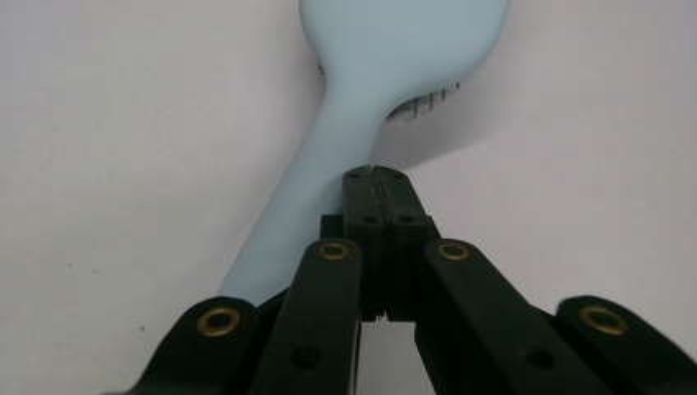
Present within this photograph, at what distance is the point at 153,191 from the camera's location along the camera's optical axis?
12.9 cm

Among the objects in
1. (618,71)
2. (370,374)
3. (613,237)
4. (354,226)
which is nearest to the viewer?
(354,226)

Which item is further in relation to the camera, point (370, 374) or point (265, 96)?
point (265, 96)

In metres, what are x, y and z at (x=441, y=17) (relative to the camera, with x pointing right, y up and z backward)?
(0.031, 0.059, -0.117)

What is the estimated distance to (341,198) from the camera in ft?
0.31

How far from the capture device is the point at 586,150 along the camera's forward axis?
0.479 ft

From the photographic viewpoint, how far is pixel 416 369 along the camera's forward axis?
115mm

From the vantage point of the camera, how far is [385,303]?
0.255ft

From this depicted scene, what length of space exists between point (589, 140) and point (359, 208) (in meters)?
0.12

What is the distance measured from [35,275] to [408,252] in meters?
0.12

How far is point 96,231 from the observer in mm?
123

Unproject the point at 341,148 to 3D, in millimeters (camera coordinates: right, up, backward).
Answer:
(-2, 13, -98)

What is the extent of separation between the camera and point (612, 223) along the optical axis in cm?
13.6

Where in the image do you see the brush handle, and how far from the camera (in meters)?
(329, 157), 0.096 meters

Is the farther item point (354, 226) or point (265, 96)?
point (265, 96)

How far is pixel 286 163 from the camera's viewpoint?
0.14m

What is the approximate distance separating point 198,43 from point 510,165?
0.460ft

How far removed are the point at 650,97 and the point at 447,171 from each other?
0.10m
